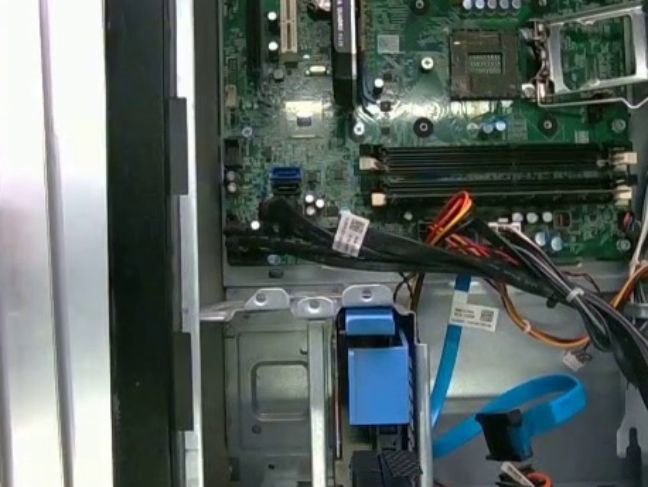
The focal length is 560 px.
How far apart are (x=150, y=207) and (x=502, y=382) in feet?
0.835

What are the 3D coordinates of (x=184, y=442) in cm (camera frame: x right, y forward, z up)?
(-4.5, 18.2, -6.5)

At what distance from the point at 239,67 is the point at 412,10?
0.362 ft

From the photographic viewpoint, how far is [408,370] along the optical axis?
19.4 centimetres

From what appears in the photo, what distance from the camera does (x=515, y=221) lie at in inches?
12.60

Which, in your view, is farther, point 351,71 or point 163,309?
point 351,71

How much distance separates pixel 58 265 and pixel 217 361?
0.125 metres

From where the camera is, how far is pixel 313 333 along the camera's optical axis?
0.196 metres

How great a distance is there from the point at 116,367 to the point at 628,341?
8.69 inches

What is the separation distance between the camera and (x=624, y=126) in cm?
33.2

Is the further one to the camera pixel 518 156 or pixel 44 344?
pixel 44 344

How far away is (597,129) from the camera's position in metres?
0.335

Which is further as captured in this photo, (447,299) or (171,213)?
(447,299)

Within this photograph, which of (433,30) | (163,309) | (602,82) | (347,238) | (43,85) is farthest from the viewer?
(43,85)

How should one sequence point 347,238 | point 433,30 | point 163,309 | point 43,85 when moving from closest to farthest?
point 163,309, point 347,238, point 433,30, point 43,85

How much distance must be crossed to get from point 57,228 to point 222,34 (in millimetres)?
161

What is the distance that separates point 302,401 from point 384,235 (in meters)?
0.138

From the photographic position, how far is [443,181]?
1.065 feet

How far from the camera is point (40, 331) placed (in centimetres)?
36.0

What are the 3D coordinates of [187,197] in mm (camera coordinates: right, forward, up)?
(-45, 186, 15)

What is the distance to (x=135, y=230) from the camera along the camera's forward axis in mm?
179

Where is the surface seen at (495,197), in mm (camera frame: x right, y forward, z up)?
(99, 322, 26)

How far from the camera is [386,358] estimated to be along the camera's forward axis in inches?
7.57
